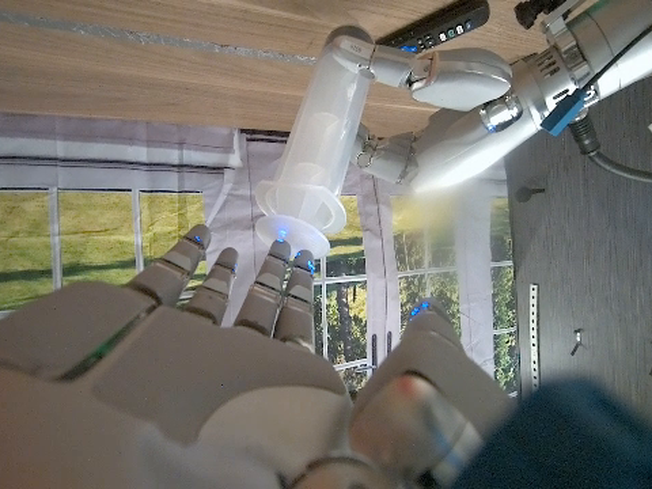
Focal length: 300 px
Determine the distance from the surface at (21, 257) to the surface at (565, 284). (Unit: feet) Use a full sentence.
The surface at (21, 257) and the surface at (565, 284) sit about 7.3ft from each other.

Which is closest to the camera between the surface at (539, 334) and the surface at (649, 391)? Use a full sentence.
Looking at the surface at (539, 334) and the surface at (649, 391), the camera sits closer to the surface at (649, 391).

How much distance separates the camera from the surface at (573, 256) (feet)? Tell me briefly.
The surface at (573, 256) lies at roughly 5.7ft from the camera.

Is the surface at (21, 257) further away from the camera than the surface at (565, 284)?
No.

From where this photo was taken, how far away is the surface at (78, 219) (feet)? Use a full sentence.
The estimated depth of the surface at (78, 219) from the camera is 1.6ft.

At what distance from the camera does the surface at (553, 103) appear (feet)? Use a full sentence.
The z-distance from the camera to the surface at (553, 103) is 0.8ft.

How far do you reckon the surface at (539, 334) is from the surface at (573, 256) (feet)? Use a full sentence.
Measured point to point, the surface at (539, 334) and the surface at (573, 256) are 1.5ft apart.

So how far is the surface at (649, 391) from the surface at (553, 103) (feet)? Use a full sentence.
As the crow flies, the surface at (649, 391) to the surface at (553, 103) is 6.4ft.

